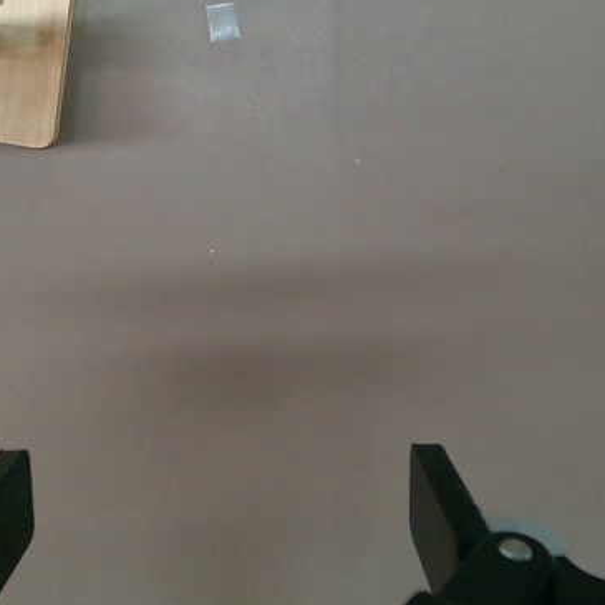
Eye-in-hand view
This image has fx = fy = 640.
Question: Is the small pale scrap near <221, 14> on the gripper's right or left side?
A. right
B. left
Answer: B

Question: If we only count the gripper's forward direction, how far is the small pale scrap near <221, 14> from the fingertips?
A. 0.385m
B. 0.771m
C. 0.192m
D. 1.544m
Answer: A

